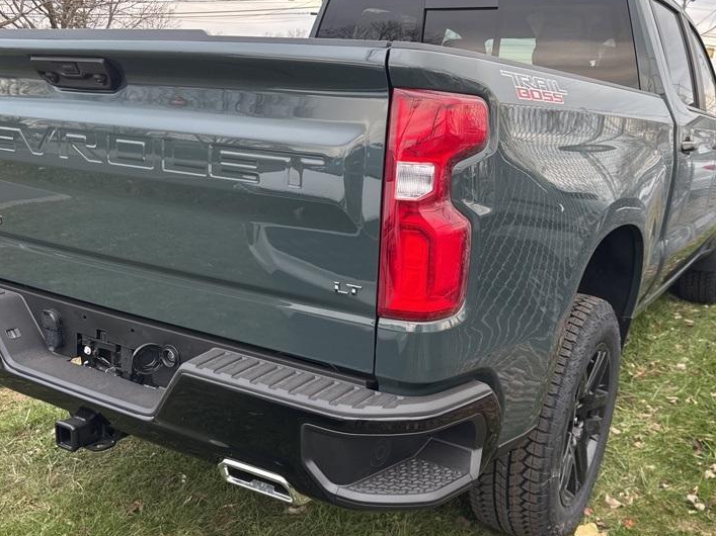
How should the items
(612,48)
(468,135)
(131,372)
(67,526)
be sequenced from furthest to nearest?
(612,48) → (67,526) → (131,372) → (468,135)

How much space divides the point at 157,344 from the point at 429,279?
0.92m

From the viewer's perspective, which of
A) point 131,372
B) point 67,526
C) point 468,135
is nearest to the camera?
point 468,135

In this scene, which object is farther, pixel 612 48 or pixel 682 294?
pixel 682 294

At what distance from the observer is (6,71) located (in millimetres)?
2302

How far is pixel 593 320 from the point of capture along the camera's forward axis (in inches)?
101

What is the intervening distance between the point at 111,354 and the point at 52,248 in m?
0.40

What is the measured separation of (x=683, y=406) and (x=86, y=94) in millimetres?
3504

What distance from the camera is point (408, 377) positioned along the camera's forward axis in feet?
5.80

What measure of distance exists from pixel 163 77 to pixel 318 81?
48 cm

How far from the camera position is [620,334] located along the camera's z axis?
2953 millimetres

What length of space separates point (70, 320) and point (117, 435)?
1.33ft

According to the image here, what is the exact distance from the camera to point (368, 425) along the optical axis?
1724 millimetres

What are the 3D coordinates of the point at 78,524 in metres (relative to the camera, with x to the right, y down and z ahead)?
(-1.09, 1.00, 2.83)

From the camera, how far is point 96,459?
10.9 feet

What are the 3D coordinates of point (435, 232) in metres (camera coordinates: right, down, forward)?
(0.18, -0.08, 1.71)

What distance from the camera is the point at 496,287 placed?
74.8 inches

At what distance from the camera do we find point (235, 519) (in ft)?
9.42

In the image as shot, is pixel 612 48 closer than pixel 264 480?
No

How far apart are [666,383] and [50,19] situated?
1944 centimetres

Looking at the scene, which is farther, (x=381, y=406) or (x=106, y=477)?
(x=106, y=477)

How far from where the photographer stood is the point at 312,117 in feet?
5.83

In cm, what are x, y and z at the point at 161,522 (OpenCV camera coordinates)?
(-78, 101, 285)
